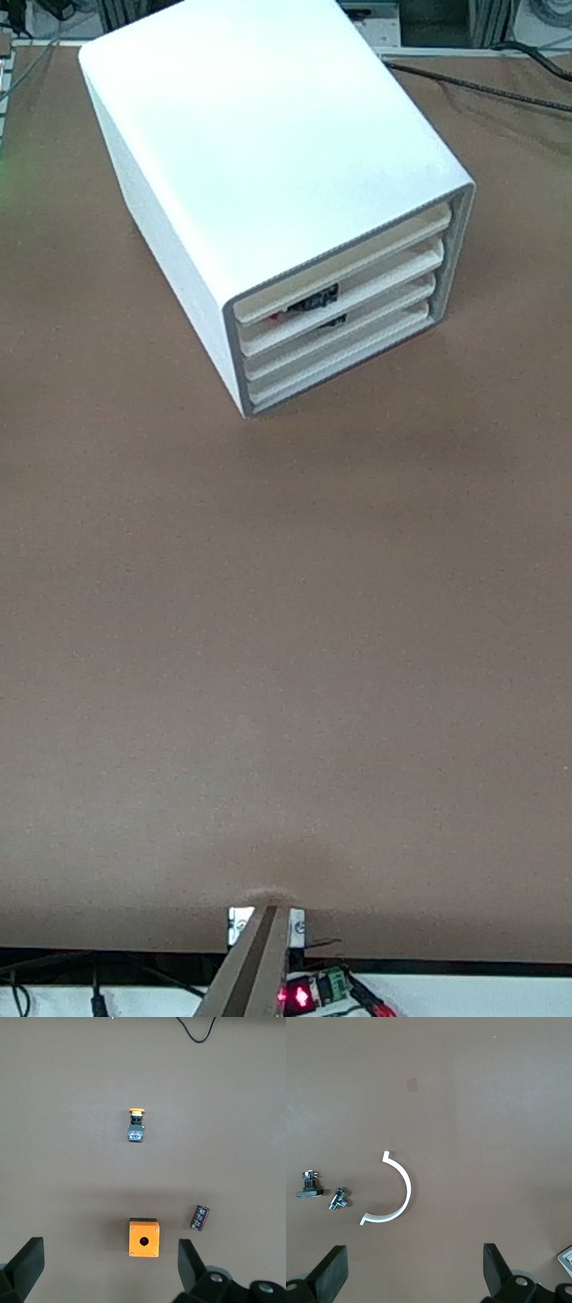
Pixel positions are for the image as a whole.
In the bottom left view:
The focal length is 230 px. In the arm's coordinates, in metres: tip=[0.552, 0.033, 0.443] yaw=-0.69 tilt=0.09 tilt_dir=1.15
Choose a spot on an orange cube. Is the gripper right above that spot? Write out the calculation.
Orange cube: at (144, 1237)
Where the gripper would land: (126, 1178)
Error right in the image ≈ 0.042 m
Error up in the image ≈ -0.142 m
Image right, in the arm's axes = (cos(yaw), sin(yaw)) = (cos(-0.69), sin(-0.69)) = (0.771, -0.637)
Image up, in the arm's axes = (-sin(yaw), cos(yaw)) = (0.637, 0.771)
Move = error right · image right + error up · image up = 0.042 · (0.771, -0.637) + (-0.142) · (0.637, 0.771) = (-0.058, -0.136) m
Target = tip + move = (0.552, 0.033) + (-0.058, -0.136) = (0.494, -0.103) m
Length of the move = √((-0.058)² + (-0.136)²) = 0.148 m
Lined up (within 0.02 m)? 0.148 ≥ 0.02, so no
